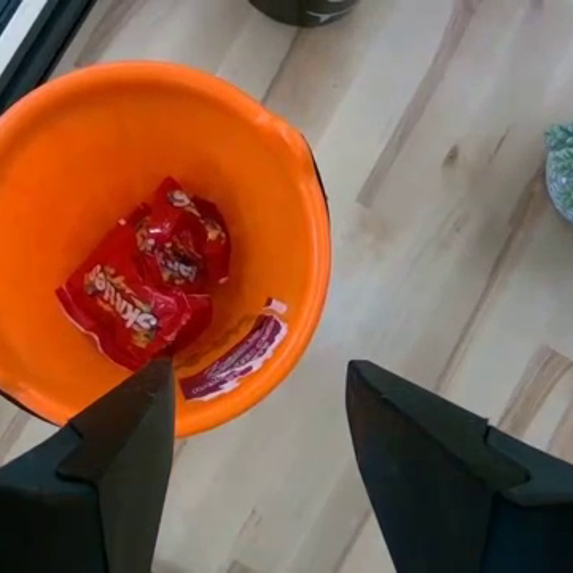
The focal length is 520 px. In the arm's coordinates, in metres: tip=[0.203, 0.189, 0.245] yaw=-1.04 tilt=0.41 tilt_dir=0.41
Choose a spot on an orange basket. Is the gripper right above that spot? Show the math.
Orange basket: at (29, 207)
Spot straight below the gripper: (217, 343)
Gap right in the picture ≈ -0.096 m
Gap up in the picture ≈ 0.069 m
Picture right, in the arm's axes = (cos(yaw), sin(yaw)) = (cos(-1.04), sin(-1.04)) = (0.506, -0.862)
Picture up, in the arm's axes = (-sin(yaw), cos(yaw)) = (0.862, 0.506)
Move = gap right · picture right + gap up · picture up = -0.096 · (0.506, -0.862) + 0.069 · (0.862, 0.506) = (0.011, 0.118) m
New position = tip + move = (0.203, 0.189) + (0.011, 0.118) = (0.214, 0.307) m
Distance to move = √(0.011² + 0.118²) = 0.119 m
Lined up (within 0.02 m)? 0.119 ≥ 0.02, so no
